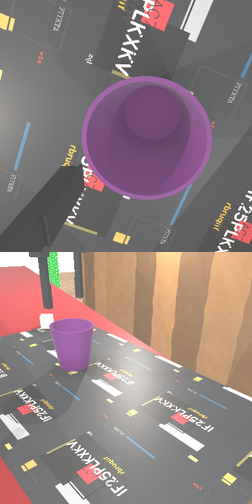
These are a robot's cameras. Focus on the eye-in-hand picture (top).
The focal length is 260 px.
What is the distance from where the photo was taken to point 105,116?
0.190 metres

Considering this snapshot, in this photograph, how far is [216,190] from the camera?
24.7 centimetres

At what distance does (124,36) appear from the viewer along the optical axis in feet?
0.723

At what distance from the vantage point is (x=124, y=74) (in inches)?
9.02

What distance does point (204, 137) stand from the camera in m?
0.158

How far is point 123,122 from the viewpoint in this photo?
0.231m

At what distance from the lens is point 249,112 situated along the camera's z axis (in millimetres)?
222

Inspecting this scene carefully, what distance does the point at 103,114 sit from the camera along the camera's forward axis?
7.15 inches

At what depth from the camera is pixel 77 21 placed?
223mm
